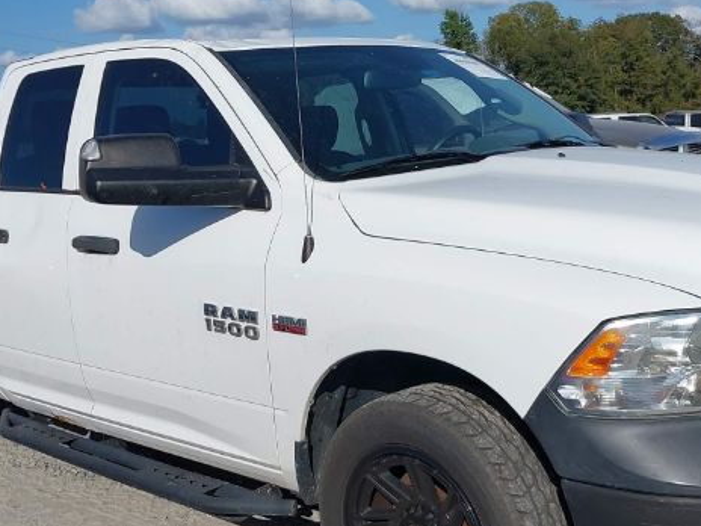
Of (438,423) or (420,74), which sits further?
(420,74)

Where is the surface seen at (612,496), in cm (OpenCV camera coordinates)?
(68, 60, 277)

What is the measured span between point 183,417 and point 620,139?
270cm

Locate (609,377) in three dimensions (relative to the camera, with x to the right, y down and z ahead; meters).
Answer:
(0.67, 0.30, 2.81)

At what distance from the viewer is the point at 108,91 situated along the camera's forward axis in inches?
179

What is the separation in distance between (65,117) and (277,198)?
4.89 ft

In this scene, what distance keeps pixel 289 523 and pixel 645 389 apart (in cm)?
224

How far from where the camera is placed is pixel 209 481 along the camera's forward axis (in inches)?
164

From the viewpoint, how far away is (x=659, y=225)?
9.67ft

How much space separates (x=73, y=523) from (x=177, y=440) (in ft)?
3.31

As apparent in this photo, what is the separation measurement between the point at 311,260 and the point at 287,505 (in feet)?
3.14

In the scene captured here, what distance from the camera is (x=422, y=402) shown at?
126 inches

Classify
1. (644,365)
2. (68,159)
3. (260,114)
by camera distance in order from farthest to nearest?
(68,159), (260,114), (644,365)

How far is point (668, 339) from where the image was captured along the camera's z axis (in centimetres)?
278

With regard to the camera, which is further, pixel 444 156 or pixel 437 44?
pixel 437 44

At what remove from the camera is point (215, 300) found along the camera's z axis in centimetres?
380

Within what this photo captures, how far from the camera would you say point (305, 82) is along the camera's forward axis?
13.5ft

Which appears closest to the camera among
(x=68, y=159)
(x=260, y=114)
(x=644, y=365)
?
(x=644, y=365)

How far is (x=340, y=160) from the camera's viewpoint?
3810 millimetres

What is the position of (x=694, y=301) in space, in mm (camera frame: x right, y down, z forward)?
(875, 98, 2757)

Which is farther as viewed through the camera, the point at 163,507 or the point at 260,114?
the point at 163,507

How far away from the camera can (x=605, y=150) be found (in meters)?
4.26

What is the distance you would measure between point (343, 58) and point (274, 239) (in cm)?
108
